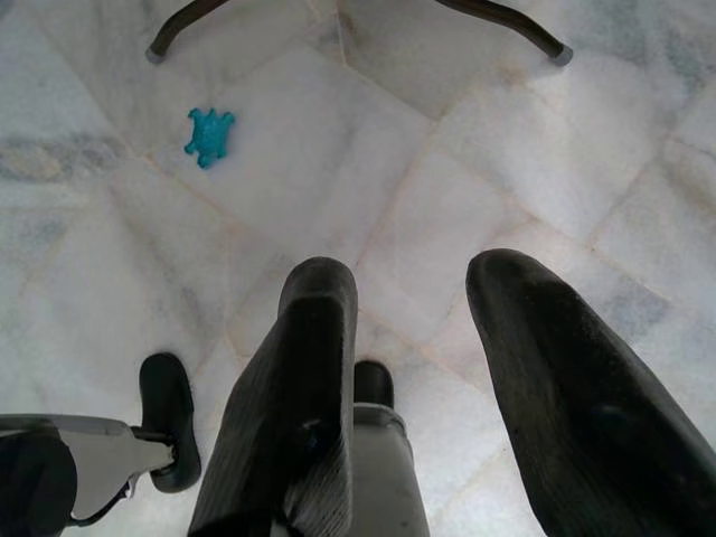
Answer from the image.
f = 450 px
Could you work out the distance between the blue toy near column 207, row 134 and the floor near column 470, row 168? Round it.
About 15 inches, straight-line.
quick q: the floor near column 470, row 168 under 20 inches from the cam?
nope
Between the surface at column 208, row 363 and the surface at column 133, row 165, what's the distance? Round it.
Looks like 13 inches.
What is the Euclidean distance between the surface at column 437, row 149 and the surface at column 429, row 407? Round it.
Just about 15 inches.
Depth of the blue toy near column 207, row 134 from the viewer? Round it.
Maybe 26 inches.
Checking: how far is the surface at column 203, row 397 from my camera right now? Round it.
Maybe 26 inches.
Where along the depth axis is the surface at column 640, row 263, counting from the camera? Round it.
25 inches.
